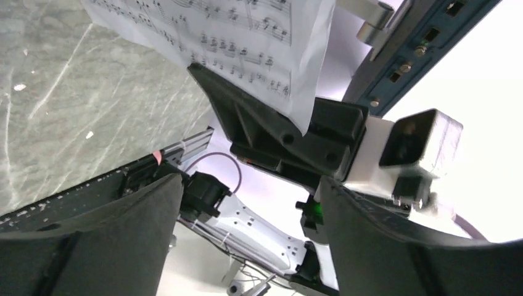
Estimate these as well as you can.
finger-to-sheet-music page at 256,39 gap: 8 centimetres
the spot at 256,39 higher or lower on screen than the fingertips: higher
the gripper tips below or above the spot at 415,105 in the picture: below
